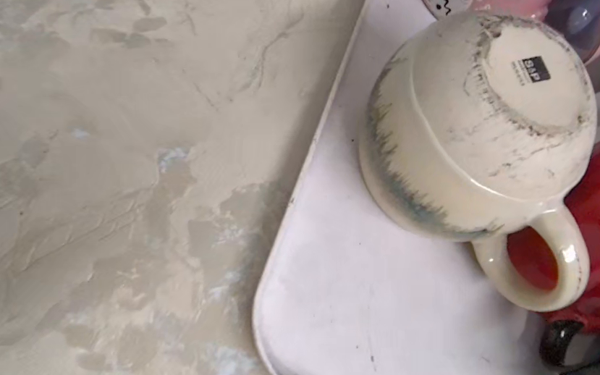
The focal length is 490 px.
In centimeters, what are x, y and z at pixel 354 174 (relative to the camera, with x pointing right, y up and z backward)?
(2.9, 0.7, -27.8)

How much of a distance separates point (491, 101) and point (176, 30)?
17.6 cm

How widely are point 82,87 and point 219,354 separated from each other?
0.483ft

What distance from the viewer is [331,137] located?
0.28 meters

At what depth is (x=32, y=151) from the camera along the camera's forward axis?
0.23m

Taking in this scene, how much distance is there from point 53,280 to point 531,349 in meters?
0.25

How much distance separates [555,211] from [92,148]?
22.0 centimetres

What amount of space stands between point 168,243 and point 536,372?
0.20 metres

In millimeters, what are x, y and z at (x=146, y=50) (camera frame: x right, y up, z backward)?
(-87, 72, -269)

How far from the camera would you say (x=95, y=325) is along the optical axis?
0.21 meters

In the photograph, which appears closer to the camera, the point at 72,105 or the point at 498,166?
the point at 498,166

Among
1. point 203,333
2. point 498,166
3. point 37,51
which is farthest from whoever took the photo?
point 37,51

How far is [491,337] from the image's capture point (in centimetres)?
26.7

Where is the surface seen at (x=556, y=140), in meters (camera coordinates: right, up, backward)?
(0.102, 0.018, -0.203)

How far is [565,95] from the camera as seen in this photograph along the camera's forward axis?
0.21m

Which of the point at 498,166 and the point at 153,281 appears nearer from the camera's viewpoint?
the point at 498,166

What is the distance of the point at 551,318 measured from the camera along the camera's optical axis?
0.27 m

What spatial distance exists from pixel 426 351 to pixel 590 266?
0.08 meters

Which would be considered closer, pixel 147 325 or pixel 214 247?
pixel 147 325

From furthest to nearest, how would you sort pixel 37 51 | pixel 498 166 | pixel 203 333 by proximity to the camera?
pixel 37 51
pixel 203 333
pixel 498 166

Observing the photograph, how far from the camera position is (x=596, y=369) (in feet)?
0.76

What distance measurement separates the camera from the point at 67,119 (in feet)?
0.80

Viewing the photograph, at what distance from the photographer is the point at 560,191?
0.21m
